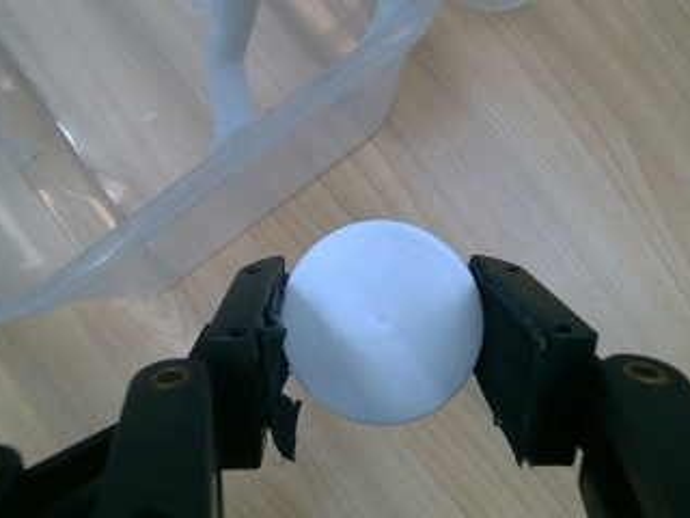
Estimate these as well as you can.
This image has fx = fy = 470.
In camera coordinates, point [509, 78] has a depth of 9.4 inches.
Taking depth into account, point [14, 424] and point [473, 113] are 10.5 inches apart.
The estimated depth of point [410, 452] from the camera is 8.7 inches.
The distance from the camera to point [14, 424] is 8.6 inches.
